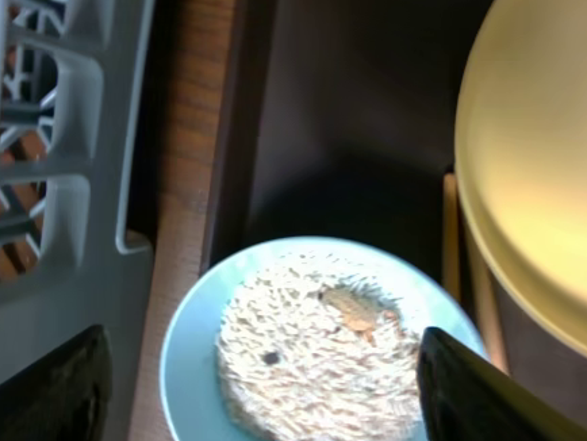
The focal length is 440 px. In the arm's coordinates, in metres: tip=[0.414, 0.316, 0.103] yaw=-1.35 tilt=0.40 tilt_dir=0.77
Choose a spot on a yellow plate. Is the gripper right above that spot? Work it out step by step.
Yellow plate: at (578, 114)
Going straight down, the gripper lands at: (308, 266)
Error right in the picture ≈ 0.102 m
Error up in the picture ≈ 0.063 m
Picture right, in the arm's axes = (cos(yaw), sin(yaw)) = (cos(-1.35), sin(-1.35)) = (0.219, -0.976)
Picture up, in the arm's axes = (-sin(yaw), cos(yaw)) = (0.976, 0.219)
Move = error right × picture right + error up × picture up = 0.102 × (0.219, -0.976) + 0.063 × (0.976, 0.219) = (0.084, -0.086) m
Goal = tip + move = (0.414, 0.316) + (0.084, -0.086) = (0.498, 0.230) m
Distance to move = √(0.084² + (-0.086)²) = 0.120 m
Lined up (within 0.02 m)? 0.120 ≥ 0.02, so no
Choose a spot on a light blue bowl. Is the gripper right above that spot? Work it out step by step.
Light blue bowl: at (204, 430)
Going straight down, the gripper lands at: (308, 266)
Error right in the picture ≈ -0.041 m
Error up in the picture ≈ -0.067 m
Picture right, in the arm's axes = (cos(yaw), sin(yaw)) = (cos(-1.35), sin(-1.35)) = (0.219, -0.976)
Picture up, in the arm's axes = (-sin(yaw), cos(yaw)) = (0.976, 0.219)
Move = error right × picture right + error up × picture up = -0.041 × (0.219, -0.976) + (-0.067) × (0.976, 0.219) = (-0.074, 0.025) m
Goal = tip + move = (0.414, 0.316) + (-0.074, 0.025) = (0.340, 0.341) m
Distance to move = √((-0.074)² + 0.025²) = 0.078 m
Lined up (within 0.02 m)? 0.078 ≥ 0.02, so no
